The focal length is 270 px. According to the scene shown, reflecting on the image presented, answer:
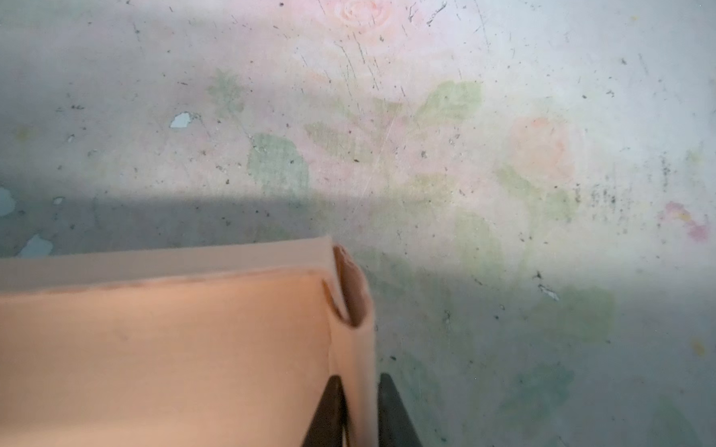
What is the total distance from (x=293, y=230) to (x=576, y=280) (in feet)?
0.519

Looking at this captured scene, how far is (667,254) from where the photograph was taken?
6.24 inches

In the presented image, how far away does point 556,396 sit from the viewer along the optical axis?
0.430 feet

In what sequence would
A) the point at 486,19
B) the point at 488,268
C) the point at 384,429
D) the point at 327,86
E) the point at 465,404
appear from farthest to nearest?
the point at 486,19 → the point at 327,86 → the point at 488,268 → the point at 465,404 → the point at 384,429

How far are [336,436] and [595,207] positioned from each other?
0.618 feet

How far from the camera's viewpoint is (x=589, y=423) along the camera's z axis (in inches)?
5.05

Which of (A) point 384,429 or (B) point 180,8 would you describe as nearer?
(A) point 384,429

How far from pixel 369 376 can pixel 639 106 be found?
25.3 centimetres

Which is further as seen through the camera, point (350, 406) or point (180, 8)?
point (180, 8)

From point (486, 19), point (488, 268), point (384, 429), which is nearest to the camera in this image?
point (384, 429)

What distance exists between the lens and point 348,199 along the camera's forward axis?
156mm

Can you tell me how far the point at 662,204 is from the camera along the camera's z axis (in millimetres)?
169

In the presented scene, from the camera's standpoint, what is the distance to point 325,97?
17.7 cm

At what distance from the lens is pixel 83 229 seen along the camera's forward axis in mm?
142

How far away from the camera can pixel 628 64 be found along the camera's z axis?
0.667 feet

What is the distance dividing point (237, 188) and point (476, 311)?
0.145 m

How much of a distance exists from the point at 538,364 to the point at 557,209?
0.084m

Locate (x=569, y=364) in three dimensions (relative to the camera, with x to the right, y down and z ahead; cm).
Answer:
(10.8, 6.7, 13.6)

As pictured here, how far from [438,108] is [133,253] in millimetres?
190

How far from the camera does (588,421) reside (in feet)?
0.422

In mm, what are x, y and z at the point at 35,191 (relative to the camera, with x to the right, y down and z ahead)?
(-173, -16, 146)

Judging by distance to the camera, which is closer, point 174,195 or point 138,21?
point 174,195

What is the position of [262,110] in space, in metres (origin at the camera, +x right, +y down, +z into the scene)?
(-0.059, -0.065, 0.171)
